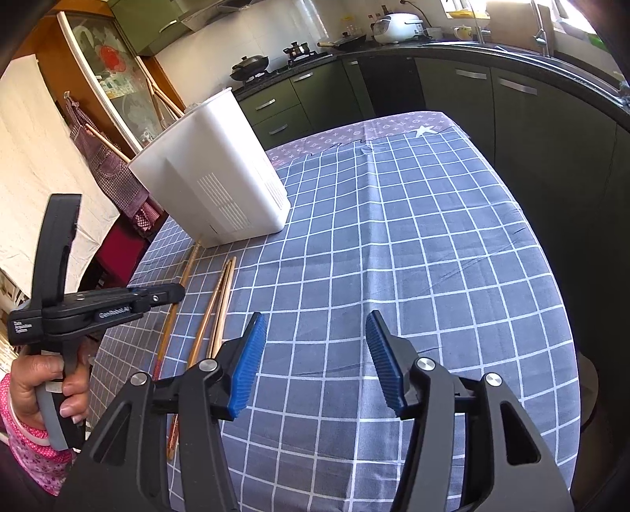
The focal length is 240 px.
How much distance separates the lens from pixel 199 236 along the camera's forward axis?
28.7cm

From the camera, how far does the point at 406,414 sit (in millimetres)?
61

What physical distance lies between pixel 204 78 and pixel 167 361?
7.391 ft

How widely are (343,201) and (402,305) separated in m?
0.136

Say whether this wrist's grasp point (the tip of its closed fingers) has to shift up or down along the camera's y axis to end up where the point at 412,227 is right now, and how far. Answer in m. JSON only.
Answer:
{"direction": "up", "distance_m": 0.065}

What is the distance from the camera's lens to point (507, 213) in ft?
0.529

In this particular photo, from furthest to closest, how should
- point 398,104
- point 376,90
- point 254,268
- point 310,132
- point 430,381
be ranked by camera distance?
1. point 310,132
2. point 376,90
3. point 398,104
4. point 254,268
5. point 430,381

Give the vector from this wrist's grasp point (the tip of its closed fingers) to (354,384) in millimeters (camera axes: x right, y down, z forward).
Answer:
(25, 42, 8)

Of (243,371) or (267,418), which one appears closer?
(243,371)

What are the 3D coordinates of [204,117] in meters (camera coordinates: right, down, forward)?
(-0.088, -0.115, 0.157)

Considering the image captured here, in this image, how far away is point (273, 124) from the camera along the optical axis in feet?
5.030

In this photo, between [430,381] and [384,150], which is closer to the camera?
[430,381]

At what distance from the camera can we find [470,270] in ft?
0.497

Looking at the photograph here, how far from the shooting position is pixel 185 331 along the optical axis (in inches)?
8.89

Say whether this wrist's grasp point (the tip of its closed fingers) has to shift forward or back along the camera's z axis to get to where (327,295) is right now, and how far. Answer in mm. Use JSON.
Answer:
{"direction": "forward", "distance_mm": 60}

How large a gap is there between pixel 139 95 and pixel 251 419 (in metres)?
1.838

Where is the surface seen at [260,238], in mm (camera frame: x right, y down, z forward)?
(-60, -25, 271)

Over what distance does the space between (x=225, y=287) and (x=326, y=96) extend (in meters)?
1.717

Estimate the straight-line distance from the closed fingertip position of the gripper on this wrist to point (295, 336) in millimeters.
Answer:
54

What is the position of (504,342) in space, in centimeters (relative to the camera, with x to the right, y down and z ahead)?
(12.0, 5.2, 11.1)

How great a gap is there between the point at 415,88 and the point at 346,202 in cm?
96.0

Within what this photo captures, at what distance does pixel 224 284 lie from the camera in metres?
0.239

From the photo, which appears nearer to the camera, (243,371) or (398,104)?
(243,371)

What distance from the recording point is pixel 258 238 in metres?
0.274

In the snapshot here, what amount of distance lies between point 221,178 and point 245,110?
1585 millimetres

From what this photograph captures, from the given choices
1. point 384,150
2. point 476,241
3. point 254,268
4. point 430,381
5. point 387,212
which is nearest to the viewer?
point 430,381

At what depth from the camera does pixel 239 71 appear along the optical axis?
130.0 centimetres
